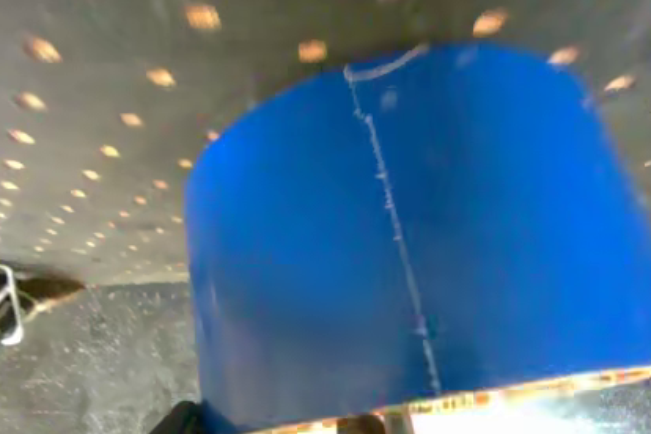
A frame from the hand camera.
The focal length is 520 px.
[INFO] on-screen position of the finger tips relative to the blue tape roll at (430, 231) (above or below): below
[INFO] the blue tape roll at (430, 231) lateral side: right
